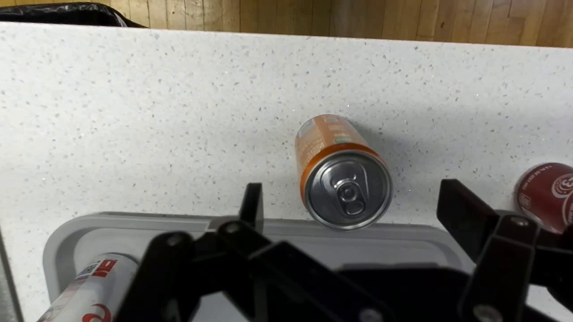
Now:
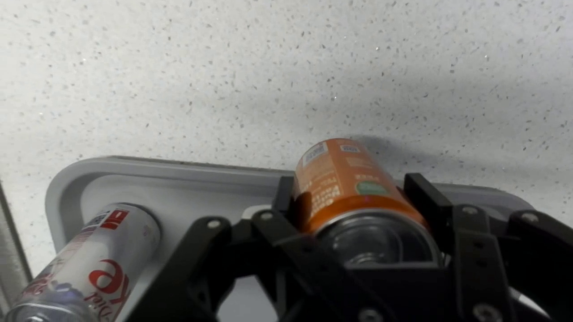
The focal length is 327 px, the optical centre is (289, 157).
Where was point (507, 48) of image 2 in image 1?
[422, 114]
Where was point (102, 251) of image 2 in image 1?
[93, 297]
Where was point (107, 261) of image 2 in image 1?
[97, 305]
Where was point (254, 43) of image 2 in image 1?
[222, 117]
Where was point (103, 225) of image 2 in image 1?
[94, 274]
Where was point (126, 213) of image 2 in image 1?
[114, 261]
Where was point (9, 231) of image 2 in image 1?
[7, 283]
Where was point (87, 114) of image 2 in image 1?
[83, 178]
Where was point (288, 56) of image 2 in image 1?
[250, 126]
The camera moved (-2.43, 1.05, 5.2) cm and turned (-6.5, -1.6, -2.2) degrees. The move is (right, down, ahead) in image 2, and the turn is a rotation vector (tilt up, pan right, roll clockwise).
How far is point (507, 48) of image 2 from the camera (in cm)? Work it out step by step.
Same point in image 1: (422, 114)
Lens distortion: small
Without the rotation = (422, 114) rotated by (6.5, 1.6, 2.2) degrees = (438, 80)
Shift in x = 438 - 507 = -69 px
Pixels from centre = 438 - 289 = 149 px
Depth = (focal length · move right - pixels from centre · move ahead) / shift = (327 · (-2.43) - 149 · 5.2) / (-69) = (-794.61 - 774.8) / (-69) = -1569.41 / (-69) = 22.7 cm
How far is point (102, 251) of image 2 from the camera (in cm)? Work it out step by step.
Same point in image 1: (93, 297)
Lens distortion: small
Without the rotation = (93, 297) rotated by (6.5, 1.6, 2.2) degrees = (108, 246)
Shift in x = 108 - 102 = 6 px, too small to triangulate
Depth ≈ 22.4 cm
